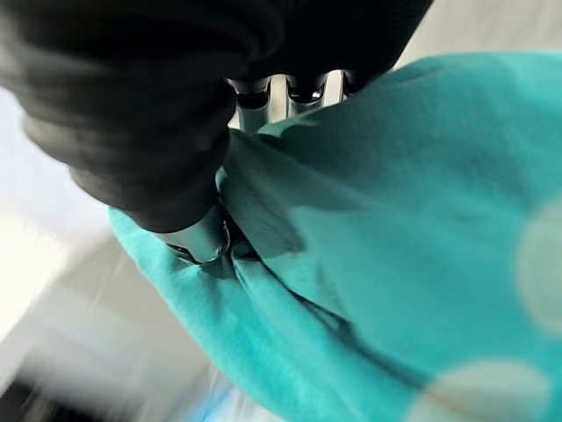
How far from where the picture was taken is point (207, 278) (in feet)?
0.330

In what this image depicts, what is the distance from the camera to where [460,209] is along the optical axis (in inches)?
3.84

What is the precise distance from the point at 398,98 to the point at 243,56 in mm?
60

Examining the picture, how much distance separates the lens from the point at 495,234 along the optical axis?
0.098 metres

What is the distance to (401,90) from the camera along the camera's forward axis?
0.094 m

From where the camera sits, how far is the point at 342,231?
0.094 meters

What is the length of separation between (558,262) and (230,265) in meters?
0.114

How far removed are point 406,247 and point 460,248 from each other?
2.0 centimetres

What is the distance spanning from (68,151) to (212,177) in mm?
33

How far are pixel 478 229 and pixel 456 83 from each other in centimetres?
5.2

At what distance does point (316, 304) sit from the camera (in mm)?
89

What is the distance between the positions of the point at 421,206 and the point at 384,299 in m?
0.035

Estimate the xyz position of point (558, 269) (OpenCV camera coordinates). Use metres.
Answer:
(0.100, 0.016, 0.094)

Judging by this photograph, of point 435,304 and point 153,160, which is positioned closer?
point 153,160

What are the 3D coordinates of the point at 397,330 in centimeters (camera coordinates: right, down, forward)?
(4.1, 3.4, 8.8)

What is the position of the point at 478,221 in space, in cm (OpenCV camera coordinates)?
(7.4, -0.1, 9.8)

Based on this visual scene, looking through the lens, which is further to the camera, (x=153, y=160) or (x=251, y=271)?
(x=251, y=271)

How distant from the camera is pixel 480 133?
99 millimetres

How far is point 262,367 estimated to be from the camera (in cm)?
9.4

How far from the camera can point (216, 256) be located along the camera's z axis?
97mm
